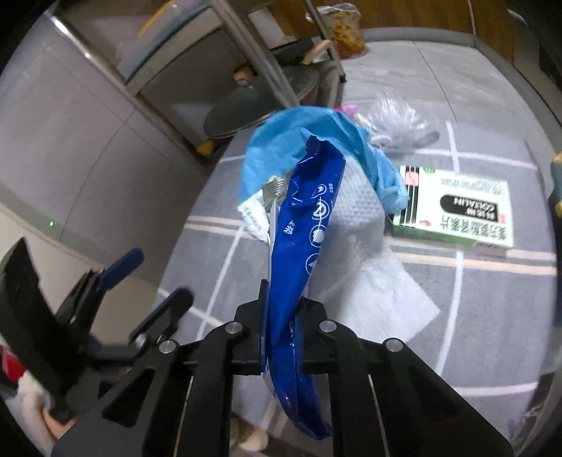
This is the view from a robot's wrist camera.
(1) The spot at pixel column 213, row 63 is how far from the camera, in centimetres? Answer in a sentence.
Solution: The spot at pixel column 213, row 63 is at a depth of 60 cm.
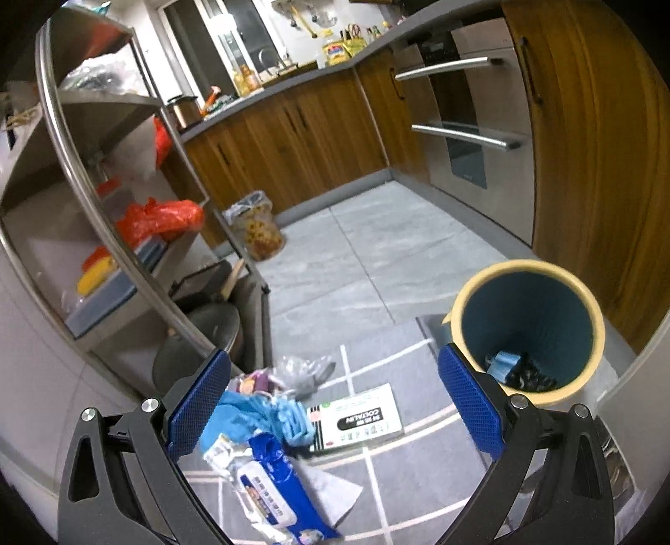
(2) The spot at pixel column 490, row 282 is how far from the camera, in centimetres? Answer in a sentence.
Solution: The spot at pixel column 490, row 282 is at a depth of 39 cm.
